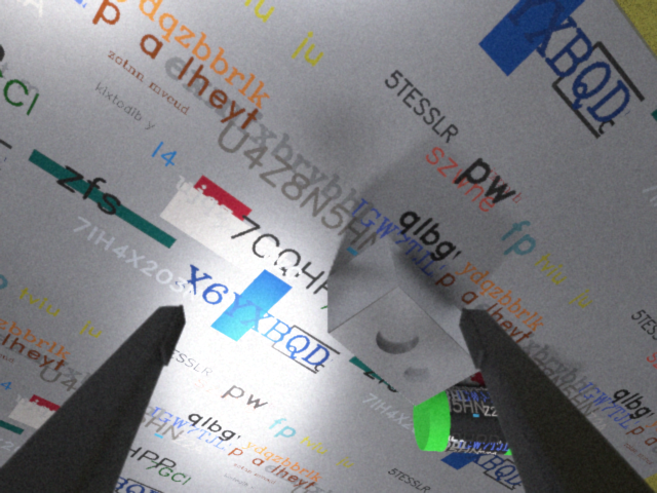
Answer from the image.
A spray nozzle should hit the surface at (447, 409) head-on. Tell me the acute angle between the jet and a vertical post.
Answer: 66°
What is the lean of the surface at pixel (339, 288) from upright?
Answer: 0°
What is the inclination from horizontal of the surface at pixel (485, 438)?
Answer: 20°
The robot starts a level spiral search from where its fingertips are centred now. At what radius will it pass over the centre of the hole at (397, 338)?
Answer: 4.1in
